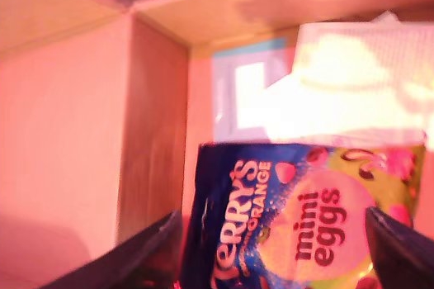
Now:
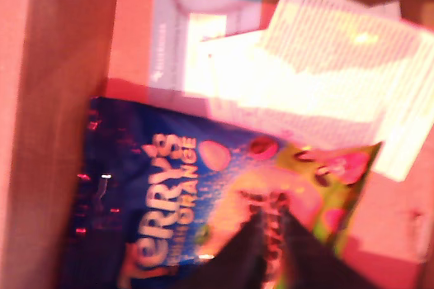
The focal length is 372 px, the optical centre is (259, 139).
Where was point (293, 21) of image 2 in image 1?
[313, 52]
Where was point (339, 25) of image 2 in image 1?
[350, 45]
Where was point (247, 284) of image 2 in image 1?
on the gripper
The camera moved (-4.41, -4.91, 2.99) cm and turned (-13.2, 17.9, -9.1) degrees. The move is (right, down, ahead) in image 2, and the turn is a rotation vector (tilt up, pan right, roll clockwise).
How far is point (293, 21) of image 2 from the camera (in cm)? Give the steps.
Same point in image 1: (313, 52)
Lens distortion: small
With the camera's turn undone = (313, 52) rotated by (13.2, -17.9, 9.1) degrees = (217, -44)
Disparity in x = 217 − 293 = -76 px
Pixels from centre = 217 − 259 = -42 px
Depth = (focal length × move right − pixels from centre × move ahead) / disparity = (372 × (-4.41) − (-42) × 2.99) / (-76) = (-1640.52 − (-125.58)) / (-76) = -1514.94 / (-76) = 19.9 cm
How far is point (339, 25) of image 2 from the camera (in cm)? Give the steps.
Same point in image 1: (350, 45)
Lens distortion: small
With the camera's turn undone = (350, 45) rotated by (13.2, -17.9, 9.1) degrees = (256, -41)
Disparity in x = 256 − 339 = -83 px
Pixels from centre = 256 − 259 = -3 px
Depth = (focal length × move right − pixels from centre × move ahead) / disparity = (372 × (-4.41) − (-3) × 2.99) / (-83) = (-1640.52 − (-8.97)) / (-83) = -1631.55 / (-83) = 19.7 cm
